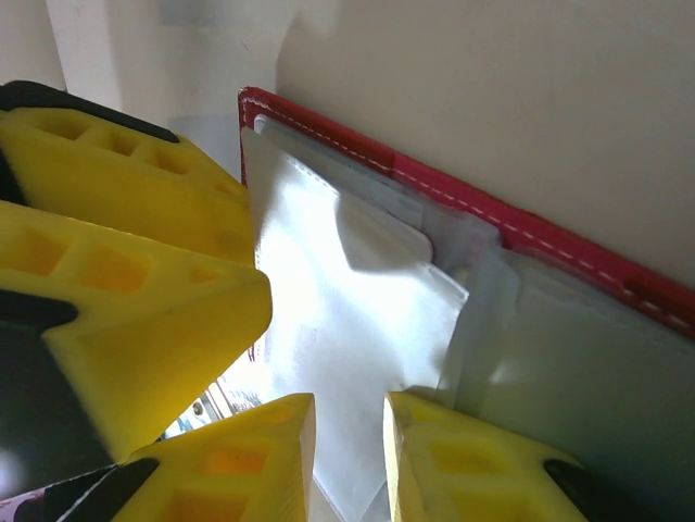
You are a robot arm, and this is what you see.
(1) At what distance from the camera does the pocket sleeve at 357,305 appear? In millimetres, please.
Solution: 94 mm
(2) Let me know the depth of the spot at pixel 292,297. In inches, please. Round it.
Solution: 5 in
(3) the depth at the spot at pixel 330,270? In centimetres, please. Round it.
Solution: 10 cm
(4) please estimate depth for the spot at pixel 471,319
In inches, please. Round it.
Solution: 3 in
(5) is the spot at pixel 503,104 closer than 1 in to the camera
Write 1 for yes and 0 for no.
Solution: 0
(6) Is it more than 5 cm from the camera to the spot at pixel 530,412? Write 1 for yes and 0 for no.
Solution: 1
